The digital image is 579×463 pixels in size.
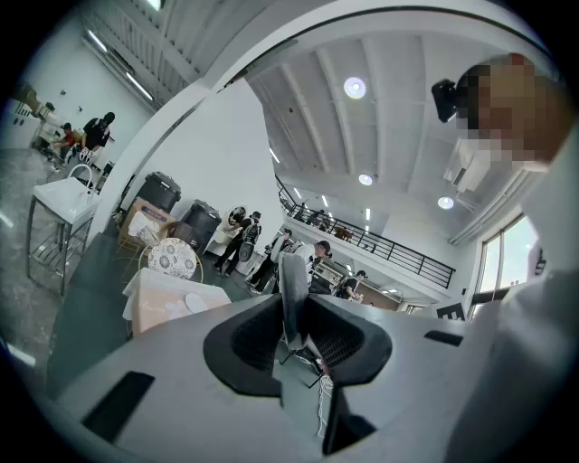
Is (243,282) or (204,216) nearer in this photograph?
(204,216)

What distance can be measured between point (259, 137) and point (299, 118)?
3040 millimetres

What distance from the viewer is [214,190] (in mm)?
2591

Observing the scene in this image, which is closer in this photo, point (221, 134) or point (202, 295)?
point (202, 295)

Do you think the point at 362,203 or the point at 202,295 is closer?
the point at 202,295

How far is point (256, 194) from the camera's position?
3473 millimetres

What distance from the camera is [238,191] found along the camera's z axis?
303.5 cm

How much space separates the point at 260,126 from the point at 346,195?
15.482 ft

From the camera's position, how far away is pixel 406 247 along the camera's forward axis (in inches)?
166.78

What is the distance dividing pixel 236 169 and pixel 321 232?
4162 mm

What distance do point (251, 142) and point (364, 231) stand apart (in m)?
5.034

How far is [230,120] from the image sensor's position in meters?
2.189

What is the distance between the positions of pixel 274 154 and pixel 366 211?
5538mm

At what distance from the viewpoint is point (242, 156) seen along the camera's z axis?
8.972 feet

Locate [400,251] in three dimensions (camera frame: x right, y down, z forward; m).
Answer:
(4.107, 0.863, 4.332)

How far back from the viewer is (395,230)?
481.1 cm

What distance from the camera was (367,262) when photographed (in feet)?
14.914

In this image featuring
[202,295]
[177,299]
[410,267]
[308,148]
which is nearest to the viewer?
[177,299]

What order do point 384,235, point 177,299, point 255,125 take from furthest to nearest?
point 384,235 → point 255,125 → point 177,299

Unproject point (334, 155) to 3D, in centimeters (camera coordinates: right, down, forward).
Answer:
(193.1, -334.6, 558.6)

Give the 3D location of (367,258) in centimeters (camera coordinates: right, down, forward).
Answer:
(280.4, 107.4, 459.5)

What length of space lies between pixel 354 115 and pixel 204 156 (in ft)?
15.668

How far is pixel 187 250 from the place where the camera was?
1.010m
